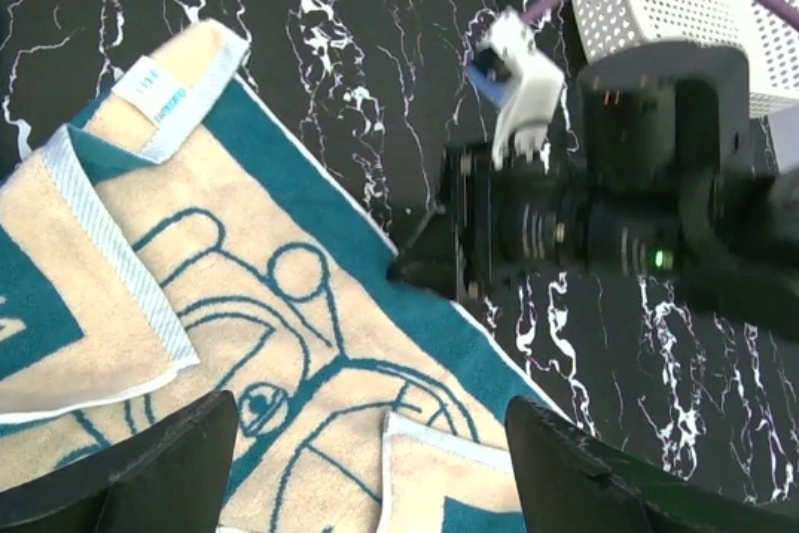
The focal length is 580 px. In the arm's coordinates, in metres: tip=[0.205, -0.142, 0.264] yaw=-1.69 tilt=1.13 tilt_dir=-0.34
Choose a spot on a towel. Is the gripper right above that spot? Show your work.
Towel: at (170, 255)
Where the gripper would land: (205, 442)
Error right in the picture: about -0.032 m
Error up in the picture: about 0.120 m
Picture right, in the arm's axes = (cos(yaw), sin(yaw)) = (cos(-1.69), sin(-1.69)) = (-0.119, -0.993)
Picture up, in the arm's axes = (-sin(yaw), cos(yaw)) = (0.993, -0.119)
Move = error right * picture right + error up * picture up = -0.032 * (-0.119, -0.993) + 0.120 * (0.993, -0.119) = (0.123, 0.017) m
Target = tip + move = (0.205, -0.142) + (0.123, 0.017) = (0.328, -0.125) m
Distance to move = sqrt(0.123^2 + 0.017^2) = 0.124 m
Lined up (within 0.02 m)? 0.124 >= 0.02, so no
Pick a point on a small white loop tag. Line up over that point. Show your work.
Small white loop tag: at (149, 87)
Where the gripper would land: (205, 442)
Error right in the picture: about -0.058 m
Error up in the picture: about 0.230 m
Picture right, in the arm's axes = (cos(yaw), sin(yaw)) = (cos(-1.69), sin(-1.69)) = (-0.119, -0.993)
Picture up, in the arm's axes = (-sin(yaw), cos(yaw)) = (0.993, -0.119)
Move = error right * picture right + error up * picture up = -0.058 * (-0.119, -0.993) + 0.230 * (0.993, -0.119) = (0.235, 0.030) m
Target = tip + move = (0.205, -0.142) + (0.235, 0.030) = (0.440, -0.112) m
Distance to move = sqrt(0.235^2 + 0.030^2) = 0.237 m
Lined up before moving (within 0.02 m)? 0.237 >= 0.02, so no
